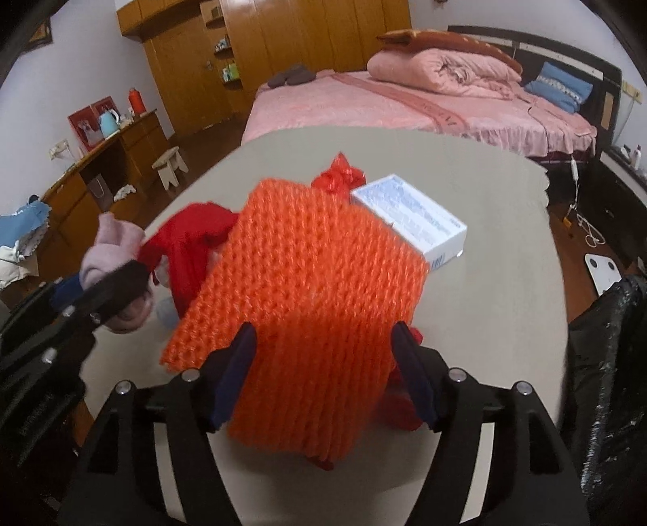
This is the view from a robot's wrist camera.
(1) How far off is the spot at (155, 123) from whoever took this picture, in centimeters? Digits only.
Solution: 169.1
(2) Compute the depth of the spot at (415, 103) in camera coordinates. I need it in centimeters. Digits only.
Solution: 72.4
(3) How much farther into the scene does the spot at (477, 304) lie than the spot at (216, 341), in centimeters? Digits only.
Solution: 5.3
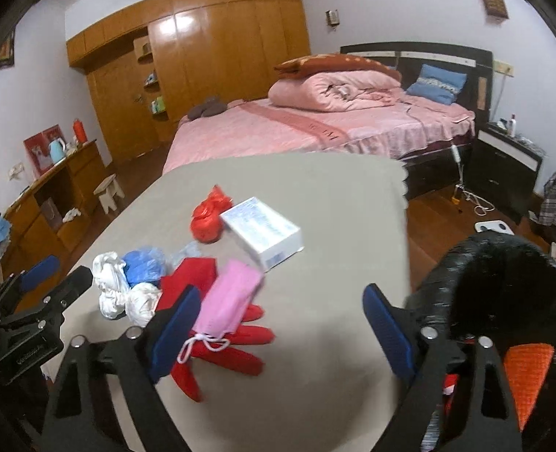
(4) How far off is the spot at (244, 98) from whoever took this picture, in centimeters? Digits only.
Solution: 288.0
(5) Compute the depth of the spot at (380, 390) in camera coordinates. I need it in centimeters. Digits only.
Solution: 12.8
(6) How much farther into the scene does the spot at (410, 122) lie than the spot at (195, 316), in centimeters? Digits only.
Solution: 78.0
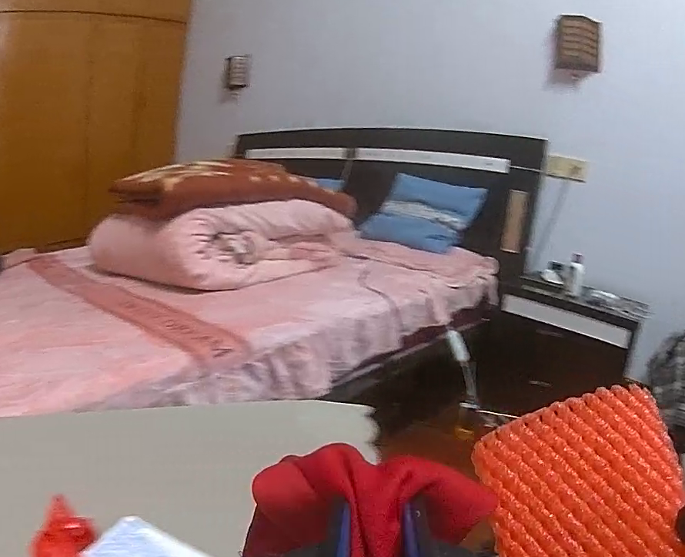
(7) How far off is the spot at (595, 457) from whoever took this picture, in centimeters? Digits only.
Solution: 16.4
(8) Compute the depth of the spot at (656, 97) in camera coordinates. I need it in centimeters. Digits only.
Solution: 146.1
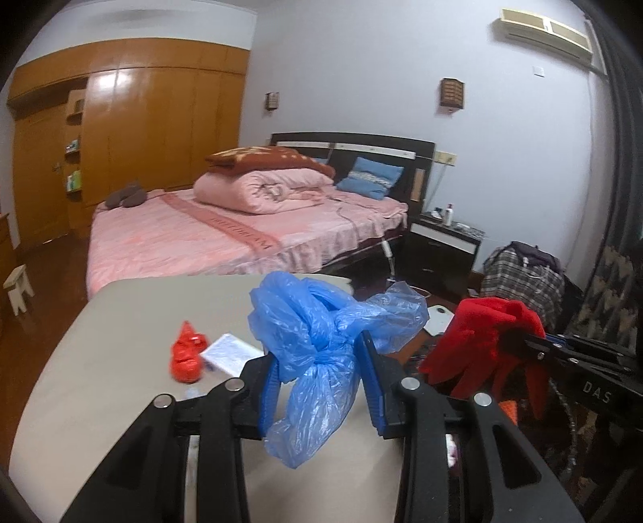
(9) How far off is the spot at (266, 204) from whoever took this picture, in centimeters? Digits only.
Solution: 118.4
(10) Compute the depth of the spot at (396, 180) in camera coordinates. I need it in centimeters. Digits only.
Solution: 170.6
